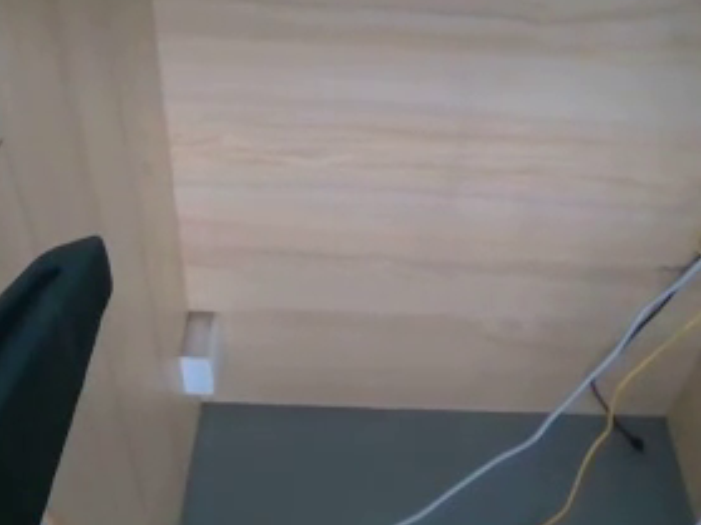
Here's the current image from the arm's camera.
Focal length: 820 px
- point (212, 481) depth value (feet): 4.1
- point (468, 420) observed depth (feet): 4.4
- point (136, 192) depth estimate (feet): 2.8
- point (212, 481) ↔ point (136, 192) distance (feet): 1.8
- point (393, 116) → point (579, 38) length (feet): 0.7
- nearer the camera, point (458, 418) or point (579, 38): point (579, 38)
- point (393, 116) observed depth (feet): 3.2
